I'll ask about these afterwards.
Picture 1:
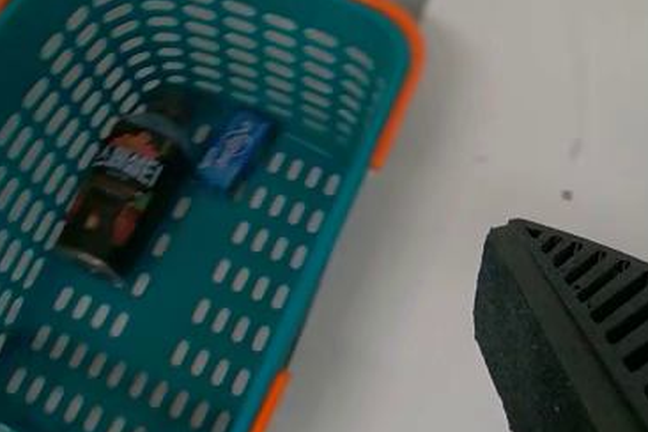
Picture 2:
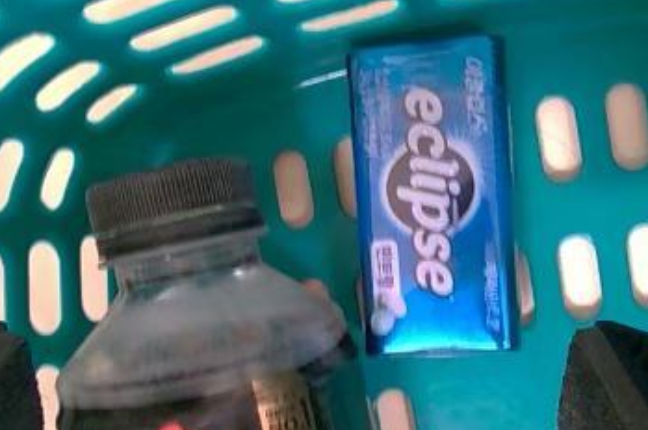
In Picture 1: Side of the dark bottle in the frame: left.
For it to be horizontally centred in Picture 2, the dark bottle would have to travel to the right.
